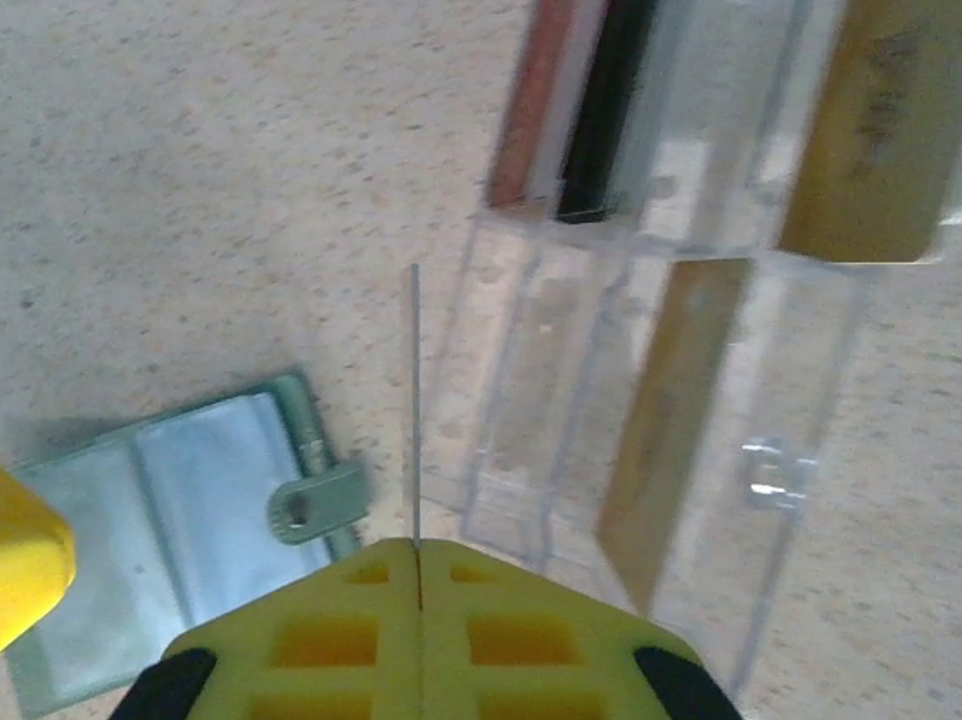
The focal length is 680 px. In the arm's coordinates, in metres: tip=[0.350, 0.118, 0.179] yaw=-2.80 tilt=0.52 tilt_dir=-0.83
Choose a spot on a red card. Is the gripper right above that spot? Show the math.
Red card: pixel (534, 75)
Going straight down, the gripper lands at: (515, 420)
Offset right in the picture ≈ 0.011 m
Offset up in the picture ≈ 0.119 m
Picture right, in the arm's axes = (cos(yaw), sin(yaw)) = (cos(-2.80), sin(-2.80)) = (-0.942, -0.335)
Picture up, in the arm's axes = (-sin(yaw), cos(yaw)) = (0.335, -0.942)
Move = offset right × picture right + offset up × picture up = 0.011 × (-0.942, -0.335) + 0.119 × (0.335, -0.942) = (0.030, -0.116) m
Target = tip + move = (0.350, 0.118) + (0.030, -0.116) = (0.380, 0.002) m
Length of the move = √(0.030² + (-0.116)²) = 0.120 m
Lined up (within 0.02 m)? 0.120 ≥ 0.02, so no
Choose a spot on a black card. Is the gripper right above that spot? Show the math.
Black card: pixel (612, 66)
Going straight down, the gripper lands at: (515, 420)
Offset right in the picture ≈ 0.034 m
Offset up in the picture ≈ 0.107 m
Picture right, in the arm's axes = (cos(yaw), sin(yaw)) = (cos(-2.80), sin(-2.80)) = (-0.942, -0.335)
Picture up, in the arm's axes = (-sin(yaw), cos(yaw)) = (0.335, -0.942)
Move = offset right × picture right + offset up × picture up = 0.034 × (-0.942, -0.335) + 0.107 × (0.335, -0.942) = (0.004, -0.112) m
Target = tip + move = (0.350, 0.118) + (0.004, -0.112) = (0.354, 0.006) m
Length of the move = √(0.004² + (-0.112)²) = 0.112 m
Lined up (within 0.02 m)? 0.112 ≥ 0.02, so no
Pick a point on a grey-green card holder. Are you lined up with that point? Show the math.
Grey-green card holder: pixel (151, 524)
Going straight down, the gripper lands at: (515, 420)
Offset right in the picture ≈ -0.150 m
Offset up in the picture ≈ -0.044 m
Picture right, in the arm's axes = (cos(yaw), sin(yaw)) = (cos(-2.80), sin(-2.80)) = (-0.942, -0.335)
Picture up, in the arm's axes = (-sin(yaw), cos(yaw)) = (0.335, -0.942)
Move = offset right × picture right + offset up × picture up = -0.150 × (-0.942, -0.335) + (-0.044) × (0.335, -0.942) = (0.127, 0.092) m
Target = tip + move = (0.350, 0.118) + (0.127, 0.092) = (0.477, 0.210) m
Length of the move = √(0.127² + 0.092²) = 0.157 m
Lined up (within 0.02 m)? 0.157 ≥ 0.02, so no
